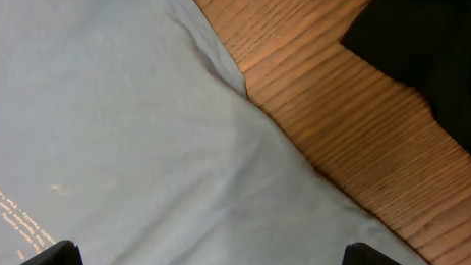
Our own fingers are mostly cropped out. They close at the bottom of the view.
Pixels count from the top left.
As shown by the wrist cam, the gripper reaches the black cloth at [445, 29] in aim by moving up.
Projected onto the approach axis, the distance from the fingertips to the black cloth at [445, 29] comes to 146mm.
The side of the gripper that the black cloth at [445, 29] is on is the right.
